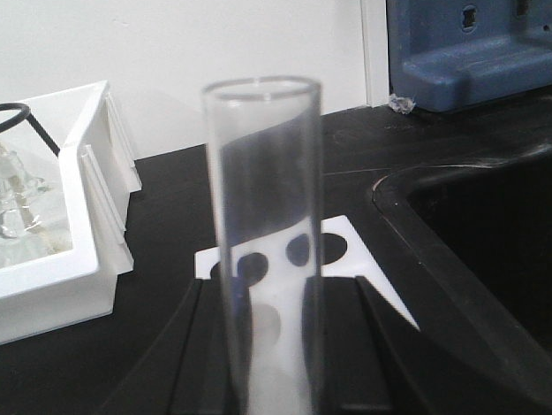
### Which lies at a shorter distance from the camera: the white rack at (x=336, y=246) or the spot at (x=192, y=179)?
The white rack at (x=336, y=246).

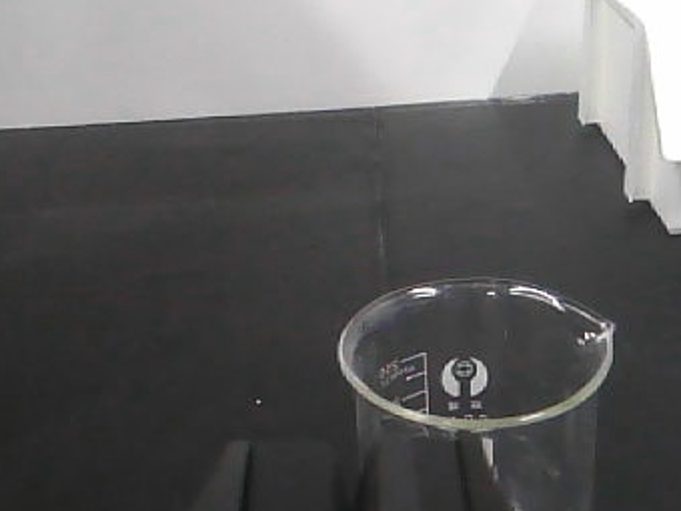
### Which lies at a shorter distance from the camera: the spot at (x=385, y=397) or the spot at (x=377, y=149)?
The spot at (x=385, y=397).

